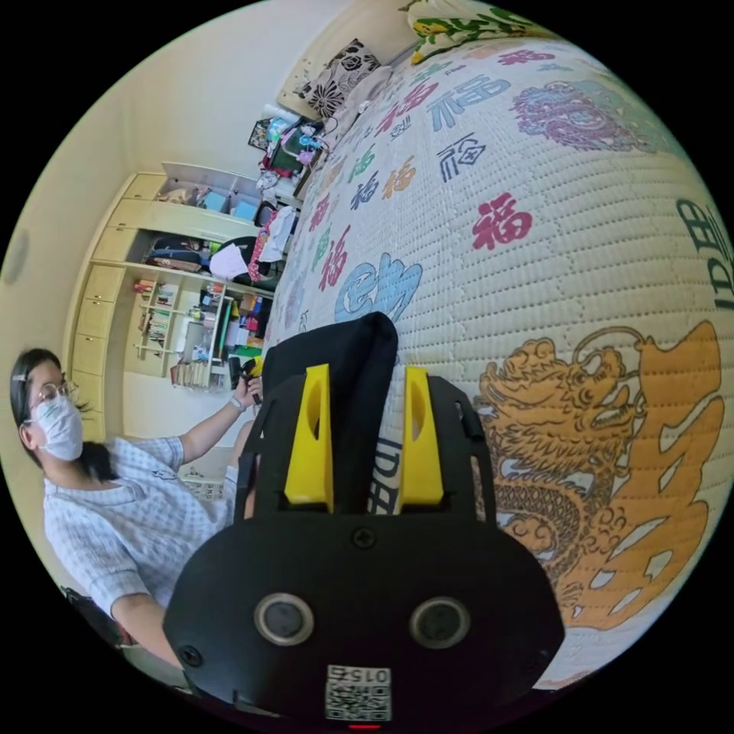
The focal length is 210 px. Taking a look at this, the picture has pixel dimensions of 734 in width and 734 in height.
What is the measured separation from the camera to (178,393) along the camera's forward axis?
198.4 cm

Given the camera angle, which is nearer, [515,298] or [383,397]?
[515,298]

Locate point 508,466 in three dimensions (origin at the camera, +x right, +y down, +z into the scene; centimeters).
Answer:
(7.2, 4.8, 8.6)

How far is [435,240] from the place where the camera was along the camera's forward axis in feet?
0.489

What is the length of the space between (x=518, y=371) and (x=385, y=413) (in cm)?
10.8

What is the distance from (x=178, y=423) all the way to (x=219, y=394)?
2.166 feet

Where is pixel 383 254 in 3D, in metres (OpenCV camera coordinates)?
(0.021, -0.124, 0.207)

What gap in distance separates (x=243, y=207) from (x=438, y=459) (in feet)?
10.331

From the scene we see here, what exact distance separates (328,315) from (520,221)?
10.18 inches

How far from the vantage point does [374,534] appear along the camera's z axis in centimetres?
4.5

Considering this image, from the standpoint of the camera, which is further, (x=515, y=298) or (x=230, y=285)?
(x=230, y=285)

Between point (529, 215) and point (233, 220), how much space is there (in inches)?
109.45

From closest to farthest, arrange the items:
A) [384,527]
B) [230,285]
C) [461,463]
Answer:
[384,527]
[461,463]
[230,285]

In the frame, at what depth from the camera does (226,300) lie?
2.011 meters

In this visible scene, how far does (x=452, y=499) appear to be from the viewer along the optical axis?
57 millimetres

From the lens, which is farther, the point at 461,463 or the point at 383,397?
the point at 383,397

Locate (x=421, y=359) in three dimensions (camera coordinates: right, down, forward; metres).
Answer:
(0.042, -0.008, 0.149)

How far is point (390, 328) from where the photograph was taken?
172 millimetres

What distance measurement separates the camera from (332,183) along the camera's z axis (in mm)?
481

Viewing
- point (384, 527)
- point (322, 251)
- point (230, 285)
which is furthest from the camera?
point (230, 285)

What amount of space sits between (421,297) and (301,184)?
1.913 metres

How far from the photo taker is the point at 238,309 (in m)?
2.199

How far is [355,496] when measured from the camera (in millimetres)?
164
